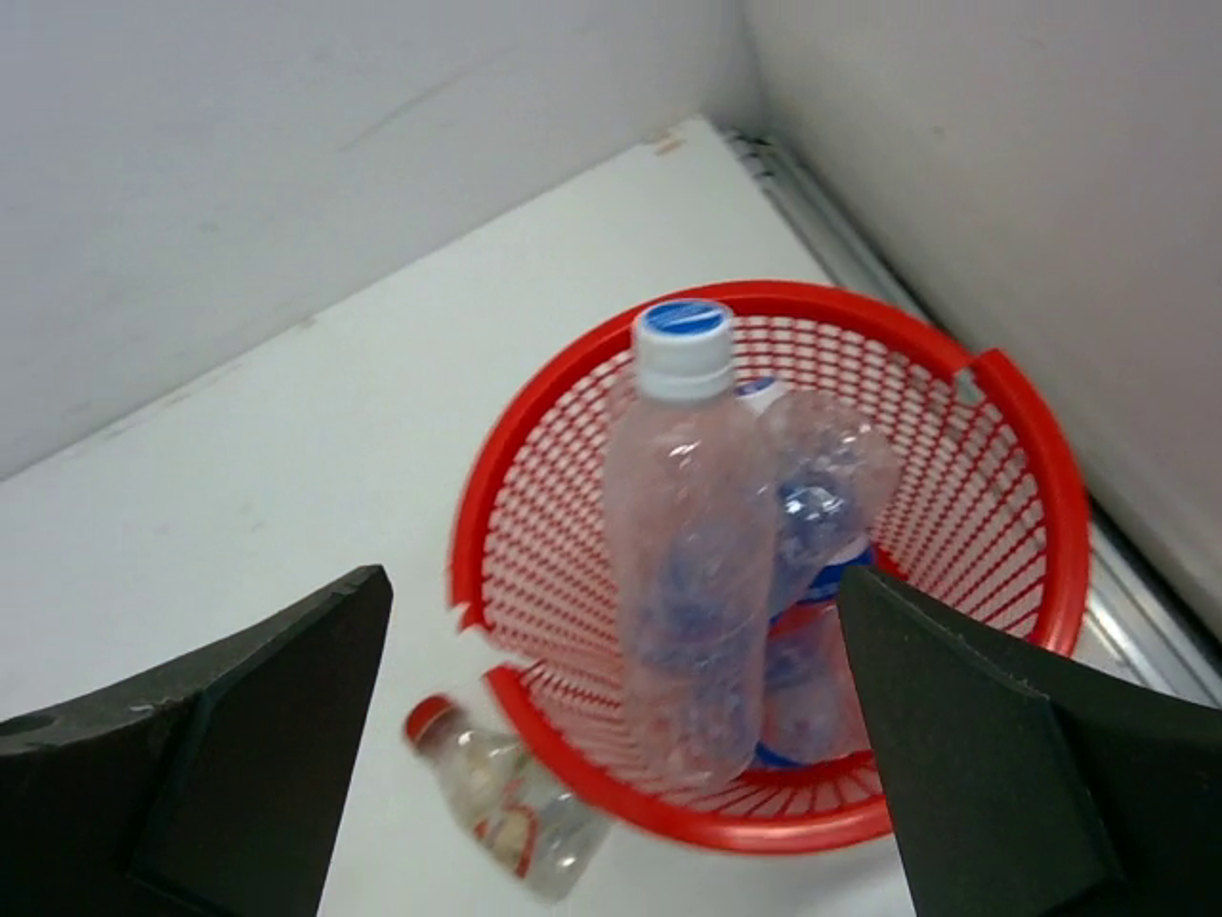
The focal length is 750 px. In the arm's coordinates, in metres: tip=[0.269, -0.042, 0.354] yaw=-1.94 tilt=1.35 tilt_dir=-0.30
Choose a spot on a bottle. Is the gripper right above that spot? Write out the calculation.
Bottle: pixel (527, 820)
Going straight down, the gripper lands at: (752, 729)
Gap right in the image ≈ -0.151 m
Gap up in the image ≈ -0.026 m
Image right, in the arm's axes = (cos(yaw), sin(yaw)) = (cos(-1.94), sin(-1.94)) = (-0.361, -0.933)
Image up, in the arm's axes = (-sin(yaw), cos(yaw)) = (0.933, -0.361)
Move = gap right * image right + gap up * image up = -0.151 * (-0.361, -0.933) + (-0.026) * (0.933, -0.361) = (0.030, 0.150) m
New position = tip + move = (0.269, -0.042) + (0.030, 0.150) = (0.299, 0.108) m
Length of the move = sqrt(0.030^2 + 0.150^2) = 0.153 m
Lined up (within 0.02 m)? 0.153 >= 0.02, so no
